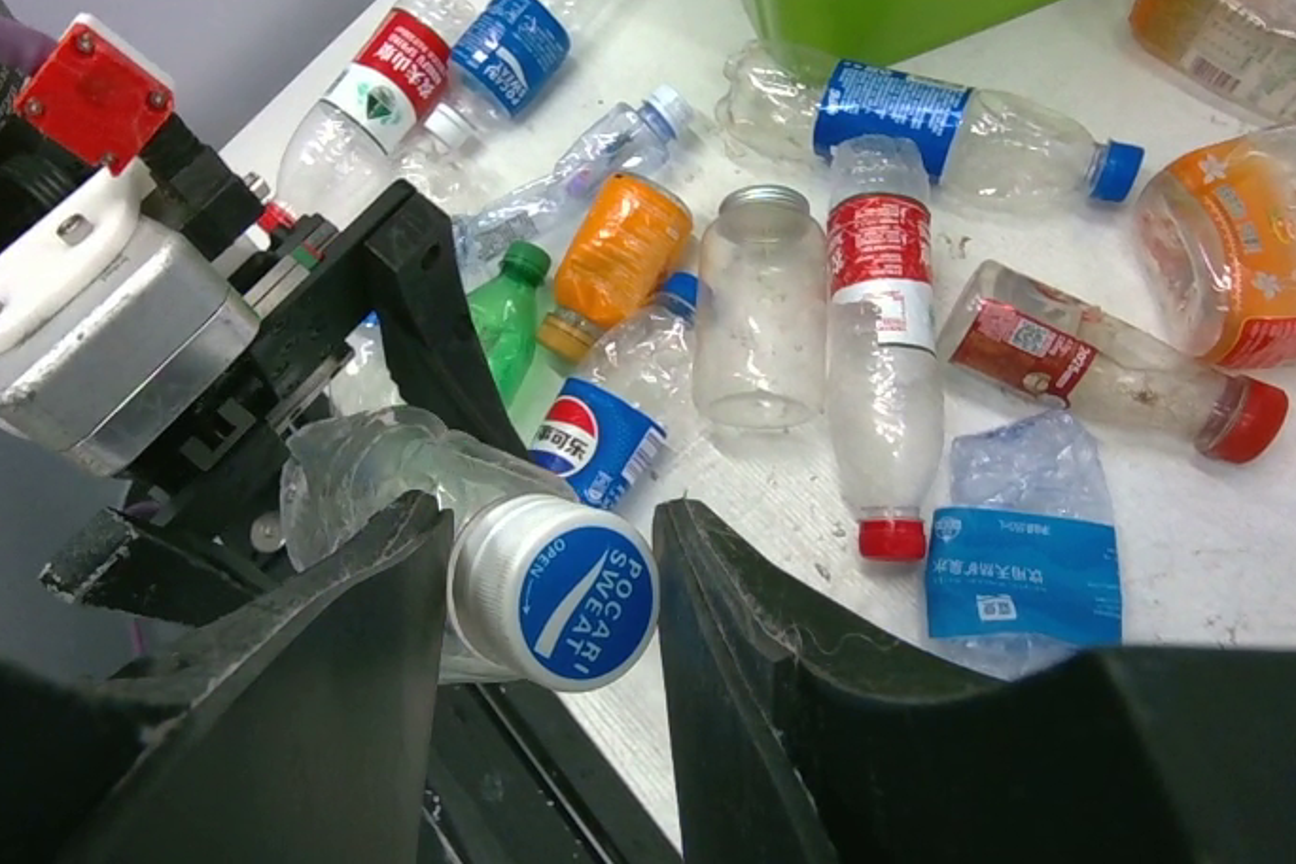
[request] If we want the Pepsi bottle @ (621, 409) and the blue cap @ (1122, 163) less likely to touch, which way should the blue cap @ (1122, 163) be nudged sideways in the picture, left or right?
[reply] right
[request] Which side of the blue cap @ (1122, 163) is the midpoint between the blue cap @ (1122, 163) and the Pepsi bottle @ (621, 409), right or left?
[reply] left
